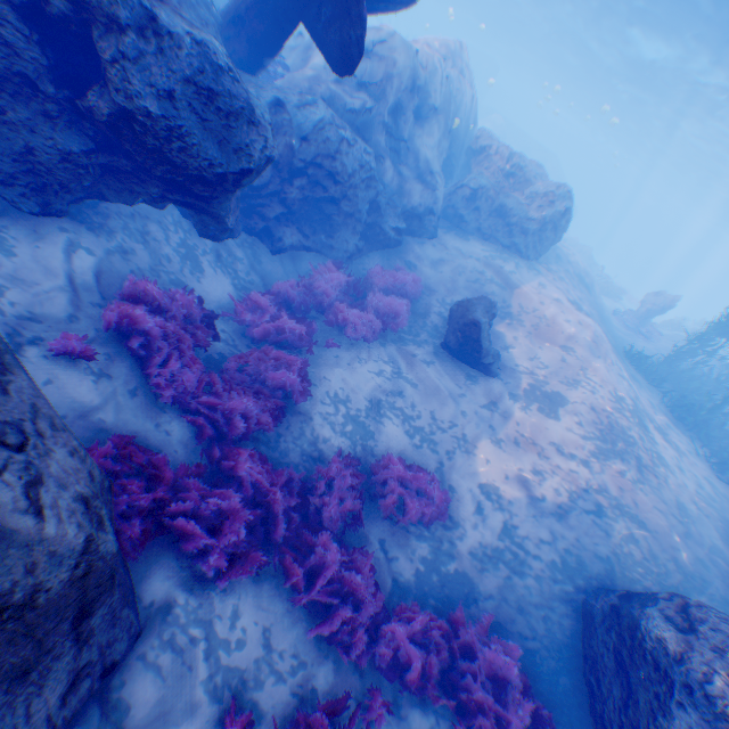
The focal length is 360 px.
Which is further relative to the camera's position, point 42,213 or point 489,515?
point 489,515

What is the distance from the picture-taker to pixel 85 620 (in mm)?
2627

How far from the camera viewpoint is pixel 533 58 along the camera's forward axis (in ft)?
141

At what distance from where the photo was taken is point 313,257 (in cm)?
1090

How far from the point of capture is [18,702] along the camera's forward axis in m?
2.26

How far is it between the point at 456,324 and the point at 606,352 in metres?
5.41

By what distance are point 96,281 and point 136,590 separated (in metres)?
4.58

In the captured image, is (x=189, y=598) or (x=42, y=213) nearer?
(x=189, y=598)

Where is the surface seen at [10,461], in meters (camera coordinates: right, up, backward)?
(-1.91, -0.53, -1.97)

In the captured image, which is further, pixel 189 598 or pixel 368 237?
pixel 368 237

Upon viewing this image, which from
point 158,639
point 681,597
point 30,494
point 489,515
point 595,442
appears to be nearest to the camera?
point 30,494

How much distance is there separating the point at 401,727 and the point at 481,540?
10.4ft

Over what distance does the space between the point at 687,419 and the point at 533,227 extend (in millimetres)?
8813

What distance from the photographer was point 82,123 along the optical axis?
4996 millimetres

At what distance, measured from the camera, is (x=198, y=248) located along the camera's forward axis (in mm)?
8492

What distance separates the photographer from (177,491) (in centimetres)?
438

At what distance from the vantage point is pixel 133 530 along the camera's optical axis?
377cm

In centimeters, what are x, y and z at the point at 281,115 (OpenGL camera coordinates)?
(-192, 578, -847)

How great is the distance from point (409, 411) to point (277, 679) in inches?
208

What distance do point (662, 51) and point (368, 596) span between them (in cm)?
3504

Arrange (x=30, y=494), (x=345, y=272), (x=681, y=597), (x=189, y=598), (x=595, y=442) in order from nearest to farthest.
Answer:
(x=30, y=494)
(x=189, y=598)
(x=681, y=597)
(x=595, y=442)
(x=345, y=272)

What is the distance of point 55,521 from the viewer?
197 centimetres

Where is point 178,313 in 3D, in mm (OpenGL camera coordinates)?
(-3000, 816, -5871)
